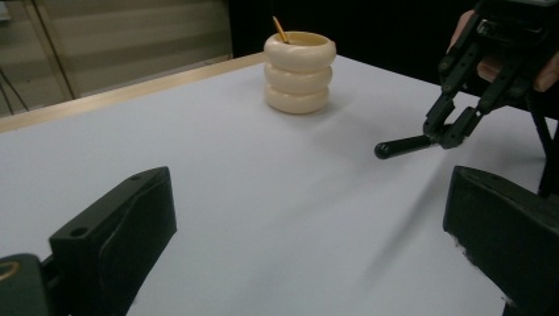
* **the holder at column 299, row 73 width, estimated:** 98 millimetres
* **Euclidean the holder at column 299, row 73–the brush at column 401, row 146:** 225 millimetres
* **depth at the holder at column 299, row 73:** 391 millimetres
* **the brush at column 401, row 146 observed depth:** 203 millimetres
